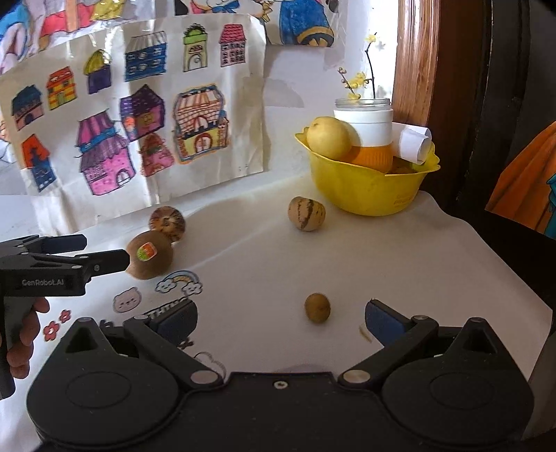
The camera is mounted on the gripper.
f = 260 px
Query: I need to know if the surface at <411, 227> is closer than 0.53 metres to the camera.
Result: Yes
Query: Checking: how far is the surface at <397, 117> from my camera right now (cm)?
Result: 39.3 centimetres
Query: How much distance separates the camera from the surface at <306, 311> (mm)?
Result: 246 millimetres
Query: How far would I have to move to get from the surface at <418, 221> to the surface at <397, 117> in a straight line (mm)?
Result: 192 millimetres
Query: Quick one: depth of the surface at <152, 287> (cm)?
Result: 28.0 centimetres
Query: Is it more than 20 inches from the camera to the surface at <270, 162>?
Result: No
